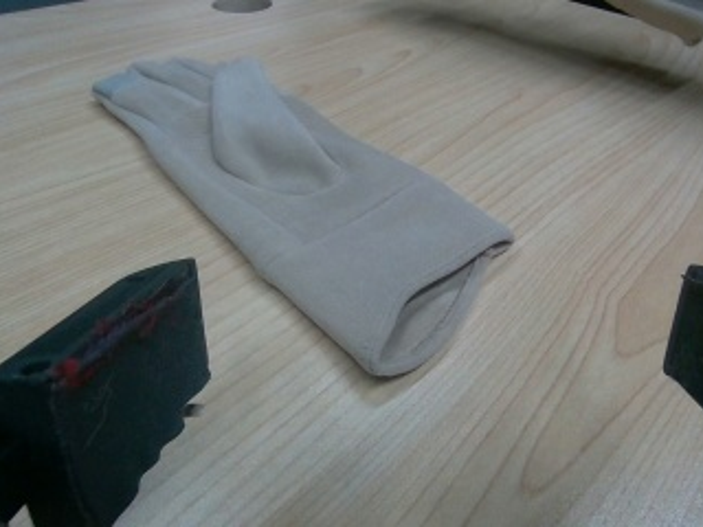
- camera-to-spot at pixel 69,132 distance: 250 millimetres
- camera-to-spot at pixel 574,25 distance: 386 millimetres
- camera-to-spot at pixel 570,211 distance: 202 millimetres
